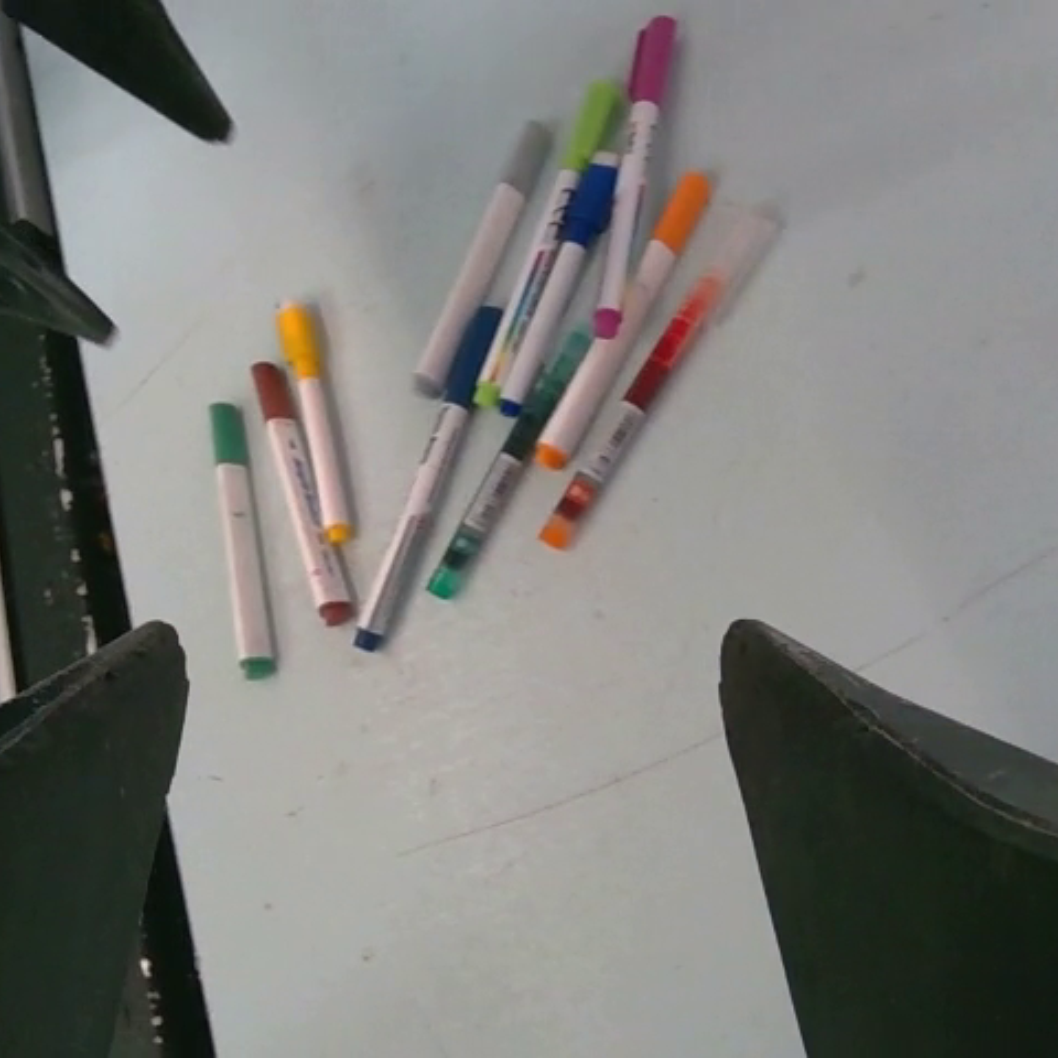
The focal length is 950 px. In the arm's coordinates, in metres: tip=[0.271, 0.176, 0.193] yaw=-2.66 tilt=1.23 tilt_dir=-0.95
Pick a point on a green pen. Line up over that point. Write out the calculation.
Green pen: pixel (514, 452)
Where the gripper would land: (676, 746)
Gap right in the image: about -0.049 m
Gap up in the image: about 0.108 m
Image right, in the arm's axes = (cos(yaw), sin(yaw)) = (cos(-2.66), sin(-2.66)) = (-0.886, -0.463)
Image up, in the arm's axes = (-sin(yaw), cos(yaw)) = (0.463, -0.886)
Move = gap right * image right + gap up * image up = -0.049 * (-0.886, -0.463) + 0.108 * (0.463, -0.886) = (0.093, -0.073) m
New position = tip + move = (0.271, 0.176) + (0.093, -0.073) = (0.364, 0.103) m
Distance to move = sqrt(0.093^2 + (-0.073)^2) = 0.118 m
Lined up before moving (within 0.02 m)? 0.118 >= 0.02, so no
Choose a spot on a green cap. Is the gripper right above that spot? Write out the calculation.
Green cap: pixel (600, 109)
Where the gripper would land: (676, 746)
Gap right in the image: about -0.006 m
Gap up in the image: about 0.245 m
Image right, in the arm's axes = (cos(yaw), sin(yaw)) = (cos(-2.66), sin(-2.66)) = (-0.886, -0.463)
Image up, in the arm's axes = (-sin(yaw), cos(yaw)) = (0.463, -0.886)
Move = gap right * image right + gap up * image up = -0.006 * (-0.886, -0.463) + 0.245 * (0.463, -0.886) = (0.119, -0.214) m
New position = tip + move = (0.271, 0.176) + (0.119, -0.214) = (0.390, -0.038) m
Distance to move = sqrt(0.119^2 + (-0.214)^2) = 0.245 m
Lined up (within 0.02 m)? 0.245 >= 0.02, so no
